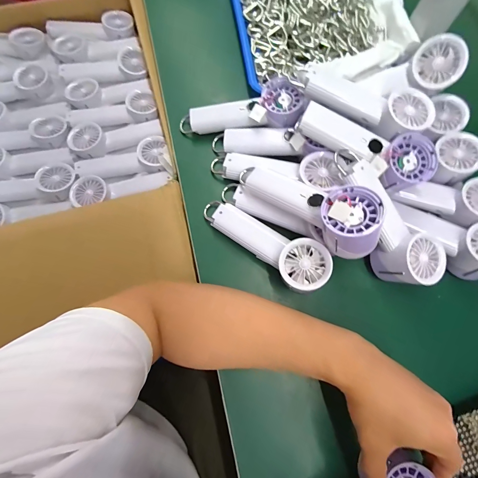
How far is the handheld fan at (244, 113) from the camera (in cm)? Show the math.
Opposite edges: (188, 110), (307, 100)
Physical size ≈ 18.4 cm
Size in the image = √((307 − 188)² + (110 − 100)²) = 119 px
Focal length ≈ 270 px
Depth = focal length × physical size / size in the image = 270 × 18.4 / 119 = 41.7 cm
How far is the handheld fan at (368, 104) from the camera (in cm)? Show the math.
Opposite edges: (305, 93), (435, 115)
Physical size ≈ 18.1 cm
Size in the image = √((435 − 305)² + (115 − 93)²) = 132 px
Depth = focal length × physical size / size in the image = 270 × 18.1 / 132 = 37.0 cm
